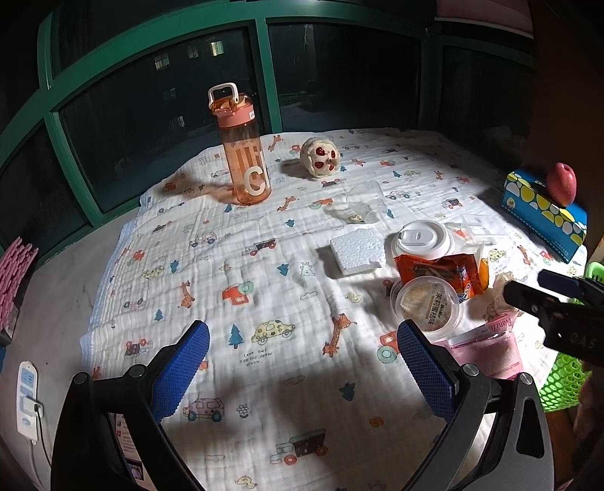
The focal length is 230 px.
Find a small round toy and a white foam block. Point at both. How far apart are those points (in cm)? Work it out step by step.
Small round toy: at (319, 156), depth ~ 44.8 cm
White foam block: at (359, 251), depth ~ 29.4 cm
Difference across the image ~ 20.4 cm
Depth difference = 44.8 - 29.4 = 15.4 cm
Total distance = sqrt(difference across the image**2 + depth difference**2) = sqrt(20.4**2 + 15.4**2) = 25.6 cm
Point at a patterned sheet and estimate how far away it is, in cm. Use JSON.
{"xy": [292, 401], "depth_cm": 19.6}
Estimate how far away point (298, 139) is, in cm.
60.1
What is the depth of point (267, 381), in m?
0.213
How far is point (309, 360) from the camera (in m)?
0.226
